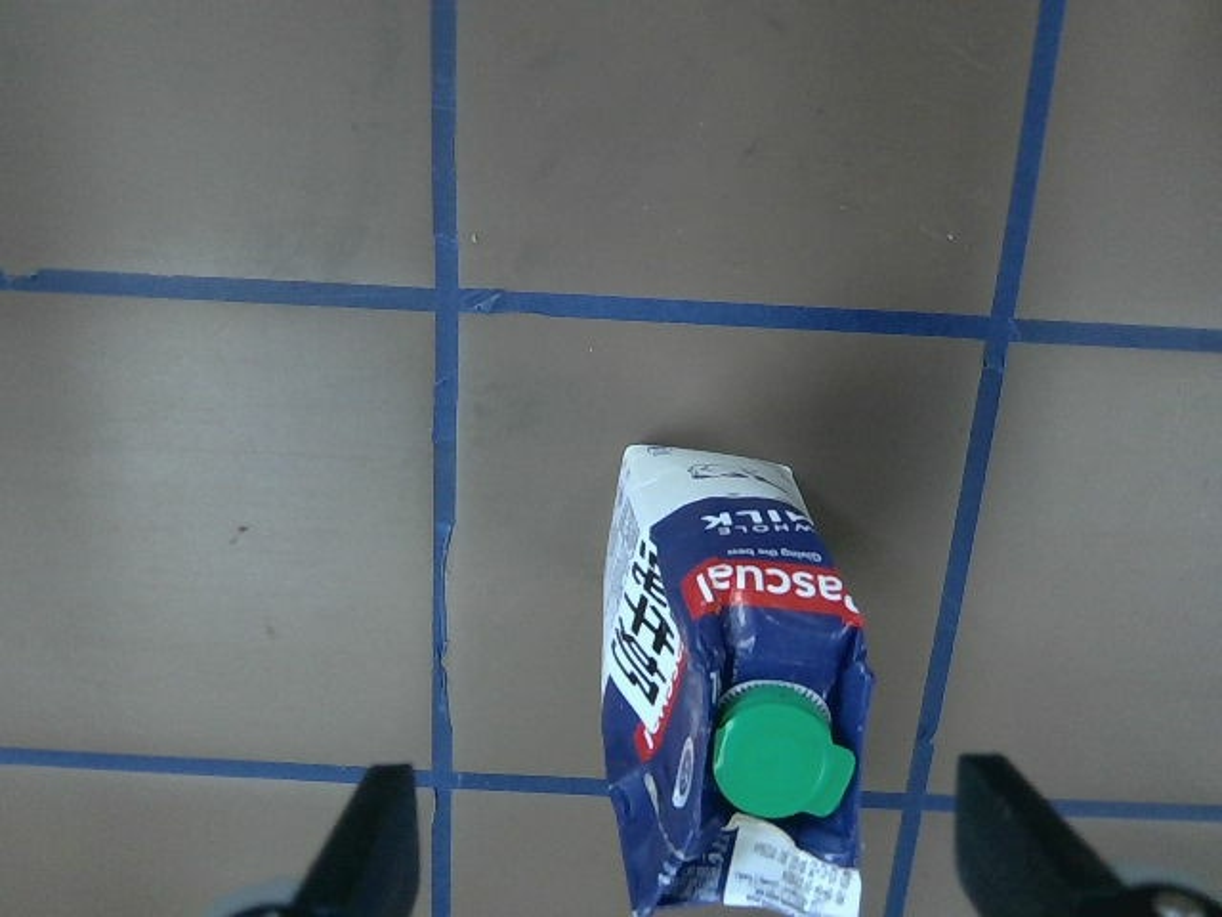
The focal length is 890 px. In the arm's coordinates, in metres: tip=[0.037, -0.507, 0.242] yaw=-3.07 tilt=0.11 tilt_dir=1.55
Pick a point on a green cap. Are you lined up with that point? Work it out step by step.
Green cap: at (778, 765)
Going straight down, the gripper lands at: (660, 590)
Offset right in the picture ≈ 0.027 m
Offset up in the picture ≈ -0.031 m
Picture right, in the arm's axes = (cos(yaw), sin(yaw)) = (cos(-3.07), sin(-3.07)) = (-0.997, -0.072)
Picture up, in the arm's axes = (-sin(yaw), cos(yaw)) = (0.072, -0.997)
Move = offset right × picture right + offset up × picture up = 0.027 × (-0.997, -0.072) + (-0.031) × (0.072, -0.997) = (-0.029, 0.029) m
Target = tip + move = (0.037, -0.507) + (-0.029, 0.029) = (0.008, -0.478) m
Length of the move = √((-0.029)² + 0.029²) = 0.041 m
Lined up (within 0.02 m)? 0.041 ≥ 0.02, so no
